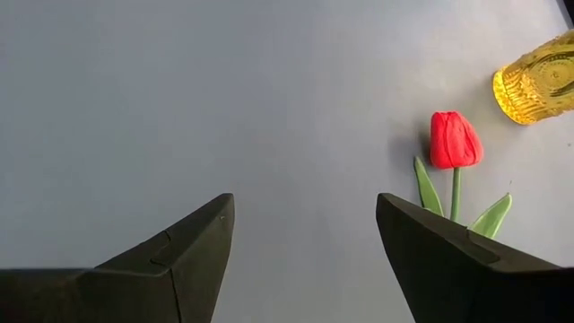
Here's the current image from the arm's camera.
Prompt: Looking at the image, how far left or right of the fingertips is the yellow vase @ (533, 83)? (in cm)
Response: right 20.7

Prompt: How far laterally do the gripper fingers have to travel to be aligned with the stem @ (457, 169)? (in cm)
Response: right 12.2

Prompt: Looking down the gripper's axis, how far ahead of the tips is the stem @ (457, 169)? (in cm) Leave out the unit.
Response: 11.1

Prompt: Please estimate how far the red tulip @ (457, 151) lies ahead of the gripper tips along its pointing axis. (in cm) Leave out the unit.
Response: 10.1

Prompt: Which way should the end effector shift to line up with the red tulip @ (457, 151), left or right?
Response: right

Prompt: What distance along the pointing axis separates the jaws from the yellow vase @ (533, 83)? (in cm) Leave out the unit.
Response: 16.5

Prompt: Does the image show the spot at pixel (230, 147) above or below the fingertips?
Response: above

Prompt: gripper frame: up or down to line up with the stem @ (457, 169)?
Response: down

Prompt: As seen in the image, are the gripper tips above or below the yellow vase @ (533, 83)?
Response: below

